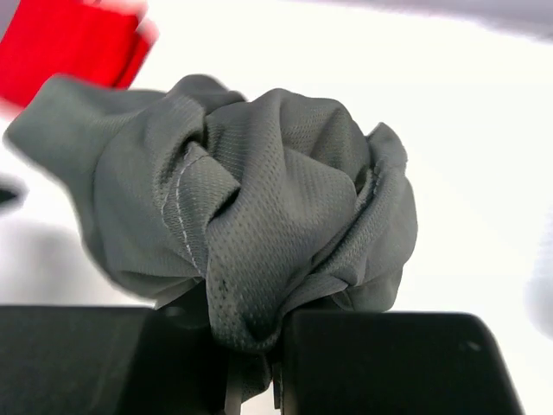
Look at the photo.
- In three-dimensional space, how far apart are the surface at (305, 127) and the surface at (113, 14)?
A) 0.59 m
B) 0.27 m
C) 0.40 m
D) 0.18 m
- A
- Tell me the distance from the viewpoint to the surface at (113, 14).
A) 0.27 m
B) 0.53 m
- B
- Who's farther from the camera here, the surface at (154, 378) or the surface at (524, 200)?
A) the surface at (154, 378)
B) the surface at (524, 200)
- B
- camera to the surface at (493, 192) distance pls
A) 0.39 m
B) 1.53 m
C) 0.62 m
D) 0.97 m
- A
